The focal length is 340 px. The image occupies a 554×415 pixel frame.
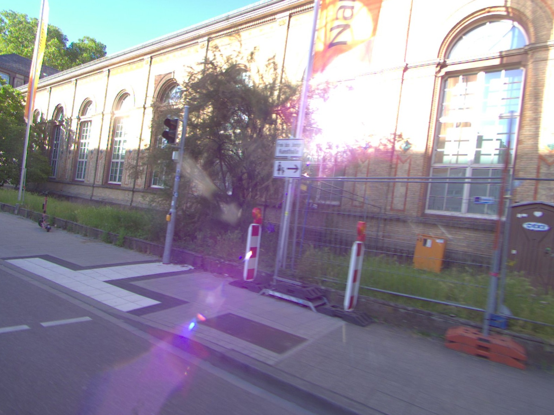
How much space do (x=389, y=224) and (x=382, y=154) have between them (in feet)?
7.26

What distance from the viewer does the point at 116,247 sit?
9.31m

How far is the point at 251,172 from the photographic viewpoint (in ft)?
30.5

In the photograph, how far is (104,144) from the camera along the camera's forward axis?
22.5 meters

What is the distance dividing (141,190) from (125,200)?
163 centimetres

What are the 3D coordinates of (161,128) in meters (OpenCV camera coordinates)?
(-3.05, -2.00, 8.98)

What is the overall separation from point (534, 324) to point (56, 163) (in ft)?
104

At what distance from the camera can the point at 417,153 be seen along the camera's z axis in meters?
10.7

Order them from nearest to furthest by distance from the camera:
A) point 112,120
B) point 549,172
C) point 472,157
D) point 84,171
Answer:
1. point 549,172
2. point 472,157
3. point 112,120
4. point 84,171

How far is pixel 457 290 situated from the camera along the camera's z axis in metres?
5.41

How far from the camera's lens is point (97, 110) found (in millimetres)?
23551

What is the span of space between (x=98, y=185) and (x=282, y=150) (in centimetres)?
2017

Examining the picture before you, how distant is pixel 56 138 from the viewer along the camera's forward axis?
1118 inches

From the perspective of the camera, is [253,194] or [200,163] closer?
[253,194]

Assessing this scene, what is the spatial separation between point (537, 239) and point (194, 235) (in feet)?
26.2

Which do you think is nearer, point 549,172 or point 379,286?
point 379,286

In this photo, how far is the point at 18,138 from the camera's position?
21.8 m

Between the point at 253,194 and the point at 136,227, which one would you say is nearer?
the point at 253,194

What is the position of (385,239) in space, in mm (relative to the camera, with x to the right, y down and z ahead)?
(3444, 978, 10921)

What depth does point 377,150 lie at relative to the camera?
11350 mm

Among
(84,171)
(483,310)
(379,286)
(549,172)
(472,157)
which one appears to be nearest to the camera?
(483,310)

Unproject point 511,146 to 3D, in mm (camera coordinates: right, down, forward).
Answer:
(2905, -730, 4316)

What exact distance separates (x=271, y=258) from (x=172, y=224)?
92.9 inches
